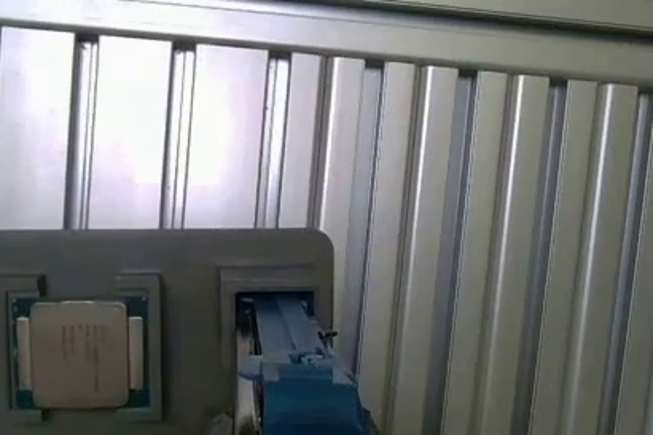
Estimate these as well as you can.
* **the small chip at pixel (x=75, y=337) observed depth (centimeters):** 23.6
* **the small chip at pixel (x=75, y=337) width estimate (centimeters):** 3.7
